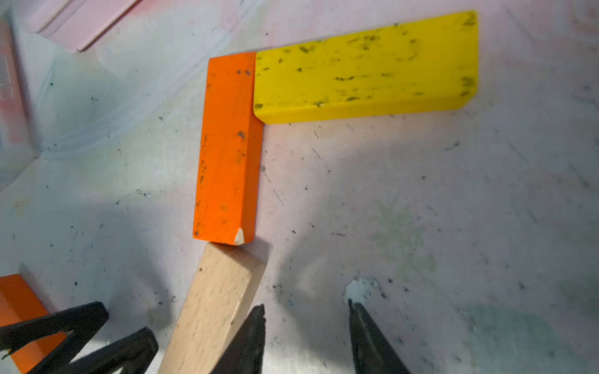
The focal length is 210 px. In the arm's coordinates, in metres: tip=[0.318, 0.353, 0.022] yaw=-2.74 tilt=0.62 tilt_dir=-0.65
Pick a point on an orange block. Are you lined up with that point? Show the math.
Orange block: at (231, 127)
Where the gripper would land if lowered vertically: (309, 306)
Error right in the image ≈ -0.035 m
Error up in the image ≈ 0.081 m
Image right, in the arm's axes = (cos(yaw), sin(yaw)) = (cos(-2.74), sin(-2.74)) = (-0.920, -0.391)
Image up, in the arm's axes = (-sin(yaw), cos(yaw)) = (0.391, -0.920)
Move = error right · image right + error up · image up = -0.035 · (-0.920, -0.391) + 0.081 · (0.391, -0.920) = (0.064, -0.061) m
Goal = tip + move = (0.318, 0.353) + (0.064, -0.061) = (0.382, 0.292) m
Length of the move = √(0.064² + (-0.061)²) = 0.088 m
Lined up (within 0.02 m)? 0.088 ≥ 0.02, so no
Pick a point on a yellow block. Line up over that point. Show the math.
Yellow block: at (406, 68)
Where the gripper would land if lowered vertically: (309, 306)
Error right in the image ≈ 0.042 m
Error up in the image ≈ 0.095 m
Image right, in the arm's axes = (cos(yaw), sin(yaw)) = (cos(-2.74), sin(-2.74)) = (-0.920, -0.391)
Image up, in the arm's axes = (-sin(yaw), cos(yaw)) = (0.391, -0.920)
Move = error right · image right + error up · image up = 0.042 · (-0.920, -0.391) + 0.095 · (0.391, -0.920) = (-0.001, -0.104) m
Goal = tip + move = (0.318, 0.353) + (-0.001, -0.104) = (0.317, 0.249) m
Length of the move = √((-0.001)² + (-0.104)²) = 0.104 m
Already lined up (within 0.02 m)? 0.104 ≥ 0.02, so no
